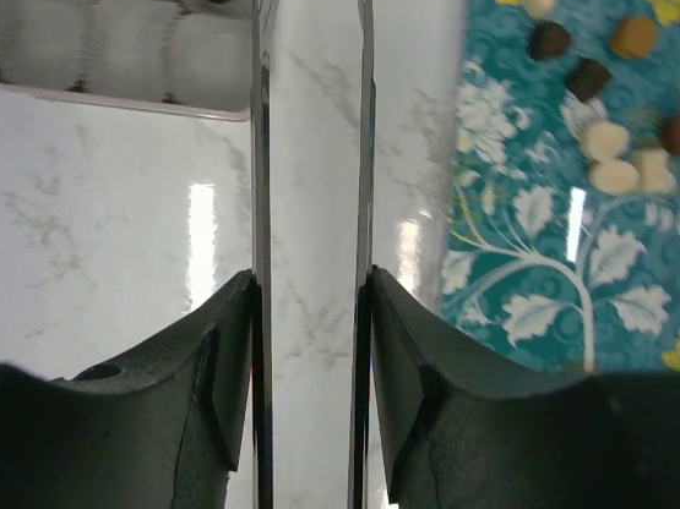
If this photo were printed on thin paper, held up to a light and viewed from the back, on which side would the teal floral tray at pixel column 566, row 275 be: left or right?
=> Left
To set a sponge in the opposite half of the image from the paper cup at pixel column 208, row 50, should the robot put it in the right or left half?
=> Right
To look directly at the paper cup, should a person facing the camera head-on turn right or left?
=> Right
